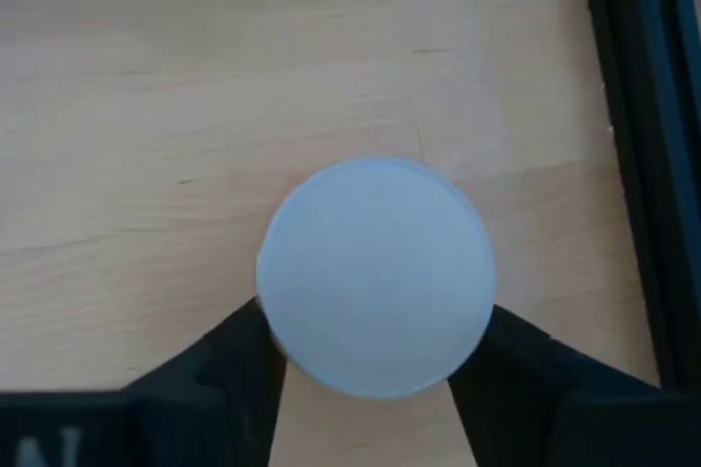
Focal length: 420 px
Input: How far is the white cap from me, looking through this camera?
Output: The camera is separated from the white cap by 7.5 cm.
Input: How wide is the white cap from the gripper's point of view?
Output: From the image, the width of the white cap is estimated at 4.2 cm.
